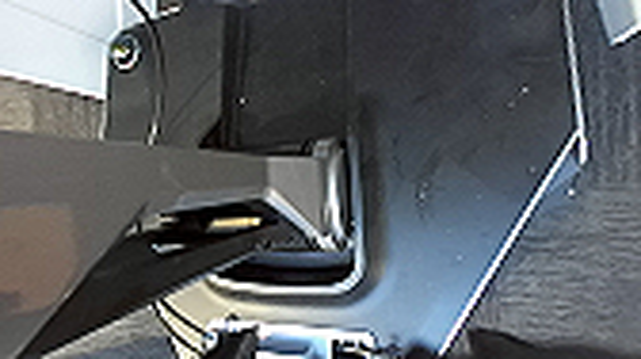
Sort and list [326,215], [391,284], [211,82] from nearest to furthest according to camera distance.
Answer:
[326,215], [391,284], [211,82]

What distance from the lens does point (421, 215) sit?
37.7cm

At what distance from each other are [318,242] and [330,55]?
0.884 feet

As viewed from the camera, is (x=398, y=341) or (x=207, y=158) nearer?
(x=207, y=158)

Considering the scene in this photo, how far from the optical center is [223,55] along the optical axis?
489 millimetres

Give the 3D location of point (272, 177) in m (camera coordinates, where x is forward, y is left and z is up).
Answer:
(0.259, 0.030, 0.004)

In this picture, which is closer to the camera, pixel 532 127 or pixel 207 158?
pixel 207 158

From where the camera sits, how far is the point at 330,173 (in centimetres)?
33.0

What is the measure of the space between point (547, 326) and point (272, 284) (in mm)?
515

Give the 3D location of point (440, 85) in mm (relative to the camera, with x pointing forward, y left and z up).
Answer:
(383, -149, 112)

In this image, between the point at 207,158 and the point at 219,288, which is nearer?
the point at 207,158

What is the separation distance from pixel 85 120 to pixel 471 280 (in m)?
1.026

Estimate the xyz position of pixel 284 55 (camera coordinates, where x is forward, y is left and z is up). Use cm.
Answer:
(49.2, 4.0, 18.8)

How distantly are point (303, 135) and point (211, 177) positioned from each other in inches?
10.93

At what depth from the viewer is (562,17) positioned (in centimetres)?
34.7

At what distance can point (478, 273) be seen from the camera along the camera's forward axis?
0.354 metres

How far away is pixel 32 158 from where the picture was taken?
0.105m

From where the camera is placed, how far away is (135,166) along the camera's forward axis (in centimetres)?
14.0

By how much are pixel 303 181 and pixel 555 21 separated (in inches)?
12.58

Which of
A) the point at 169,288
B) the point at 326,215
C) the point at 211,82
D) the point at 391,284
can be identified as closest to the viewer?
the point at 169,288

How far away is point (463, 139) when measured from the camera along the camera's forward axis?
1.213 feet

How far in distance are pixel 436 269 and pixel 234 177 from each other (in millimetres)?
262

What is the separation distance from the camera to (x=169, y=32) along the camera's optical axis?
52.2cm
